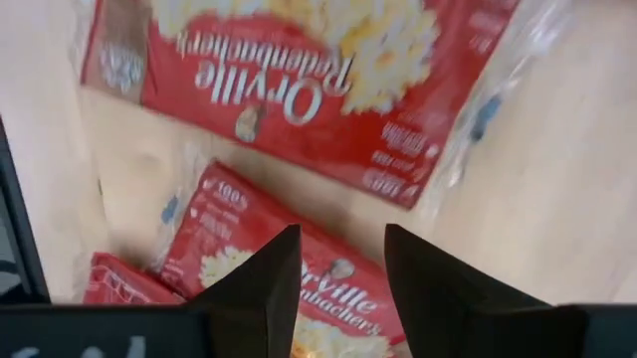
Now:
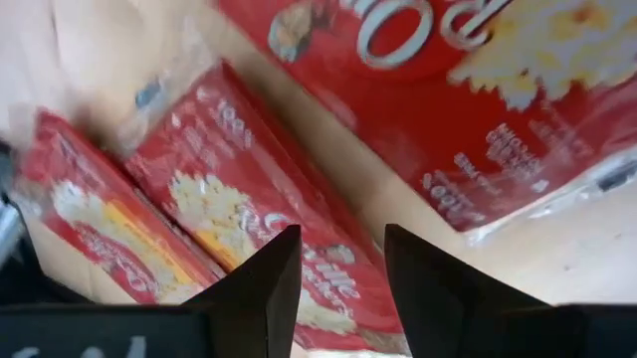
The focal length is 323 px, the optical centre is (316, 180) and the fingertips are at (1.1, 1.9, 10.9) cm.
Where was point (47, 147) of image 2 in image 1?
[99, 285]
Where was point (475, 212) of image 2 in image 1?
[408, 188]
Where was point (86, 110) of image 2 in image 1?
[125, 246]
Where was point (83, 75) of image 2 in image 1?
[120, 216]
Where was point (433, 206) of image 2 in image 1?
[383, 197]
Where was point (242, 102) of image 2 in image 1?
[234, 179]
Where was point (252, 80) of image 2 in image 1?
[238, 168]
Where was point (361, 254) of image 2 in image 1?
[361, 264]
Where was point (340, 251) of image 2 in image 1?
[342, 266]
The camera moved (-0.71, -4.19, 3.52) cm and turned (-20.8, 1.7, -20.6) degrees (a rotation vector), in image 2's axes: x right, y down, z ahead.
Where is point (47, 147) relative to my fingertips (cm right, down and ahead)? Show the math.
In image 1: (99, 285)
Lens distortion: small
Without the rotation = (99, 285) rotated by (20.8, -1.7, 20.6) degrees = (84, 83)
Shift in y = 83 - 147 = -64 px
Pixels from centre = 83 - 180 = -97 px
Depth = (focal length * move down - pixels from centre * move ahead) / shift = (323 * (-4.19) - (-97) * 3.52) / (-64) = (-1353.37 - (-341.44)) / (-64) = -1011.93 / (-64) = 15.8 cm
Right of the camera: about -13.4 cm
Down from the camera: about -1.6 cm
From the fingertips = (right, down, depth) - fingertips = (-13.4, -1.6, 15.8) - (1.1, 1.9, 10.9) = (-14.5, -3.5, 4.9) cm
Is that point where the fingertips would close? no
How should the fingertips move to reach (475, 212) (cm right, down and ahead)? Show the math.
In image 1: (408, 188)
Lens distortion: small
Without the rotation = (408, 188) rotated by (20.8, -1.7, 20.6) degrees = (414, 102)
Shift in y = 102 - 212 = -110 px
Pixels from centre = 102 - 180 = -78 px
Depth = (focal length * move down - pixels from centre * move ahead) / shift = (323 * (-4.19) - (-78) * 3.52) / (-110) = (-1353.37 - (-274.56)) / (-110) = -1078.81 / (-110) = 9.8 cm
Right of the camera = (x - centre x) * depth / focal length = (475 - 316) * 9.8 / 323 = 4.8 cm
Down from the camera = (y - centre y) * depth / focal length = (212 - 180) * 9.8 / 323 = 1.0 cm
From the fingertips = (right, down, depth) - fingertips = (4.8, 1.0, 9.8) - (1.1, 1.9, 10.9) = (3.7, -0.9, -1.1) cm
Is that point where the fingertips would close? maybe
